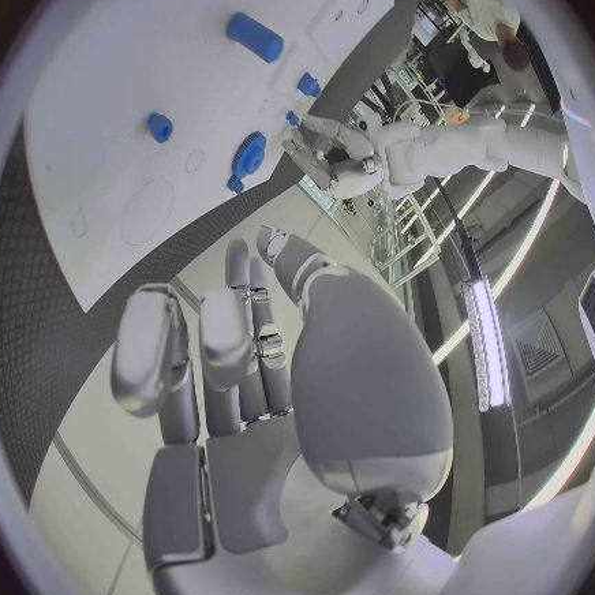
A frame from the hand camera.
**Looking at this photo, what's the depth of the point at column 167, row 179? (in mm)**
141

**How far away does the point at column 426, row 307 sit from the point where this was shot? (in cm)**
214.8

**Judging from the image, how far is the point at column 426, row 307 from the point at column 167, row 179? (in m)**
2.759

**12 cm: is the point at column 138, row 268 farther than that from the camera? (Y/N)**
Y

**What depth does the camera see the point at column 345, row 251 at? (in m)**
1.172

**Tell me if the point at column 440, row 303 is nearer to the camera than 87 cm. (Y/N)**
N

